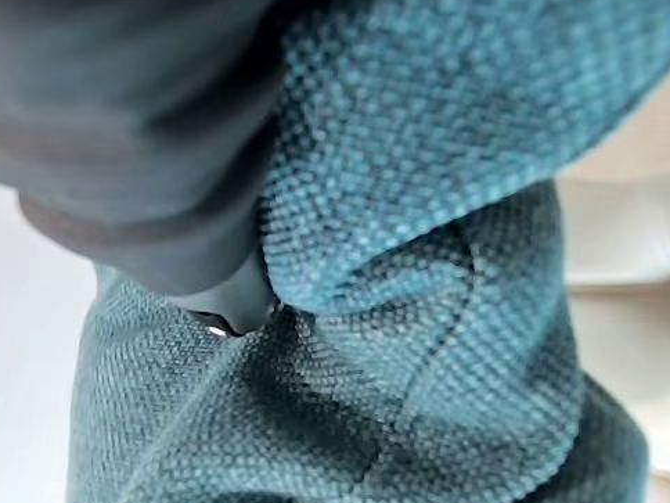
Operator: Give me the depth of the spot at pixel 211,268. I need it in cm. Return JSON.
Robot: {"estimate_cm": 6.7}
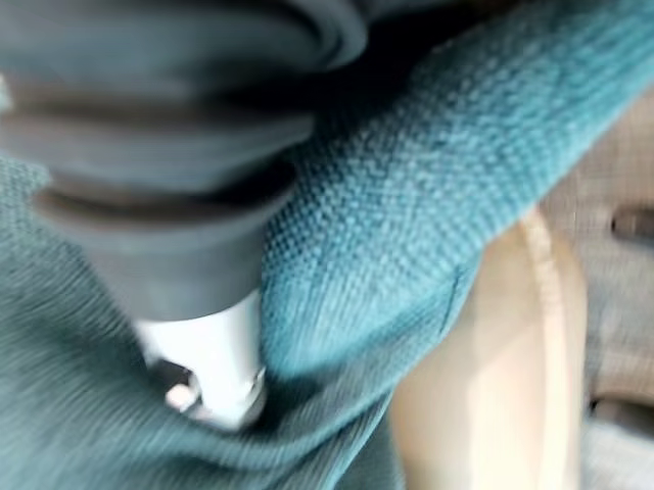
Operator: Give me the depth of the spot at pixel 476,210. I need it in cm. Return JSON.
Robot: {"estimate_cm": 6.2}
